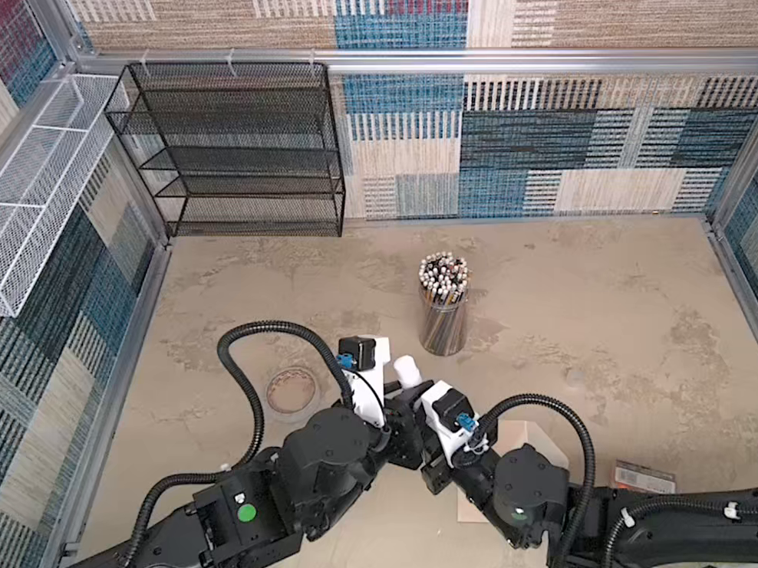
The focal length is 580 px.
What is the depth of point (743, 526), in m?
0.480
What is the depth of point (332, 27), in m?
0.932
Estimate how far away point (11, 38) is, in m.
0.822
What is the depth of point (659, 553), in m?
0.538
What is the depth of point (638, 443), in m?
0.924
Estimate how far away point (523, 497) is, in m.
0.534
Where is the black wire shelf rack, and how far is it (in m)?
(222, 149), 1.115 m
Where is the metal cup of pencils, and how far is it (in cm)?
(443, 276), 89.2 cm
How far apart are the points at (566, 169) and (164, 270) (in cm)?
83.5
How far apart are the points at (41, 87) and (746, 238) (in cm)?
128.4
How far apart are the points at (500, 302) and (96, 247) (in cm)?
74.1
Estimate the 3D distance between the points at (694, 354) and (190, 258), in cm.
97.9
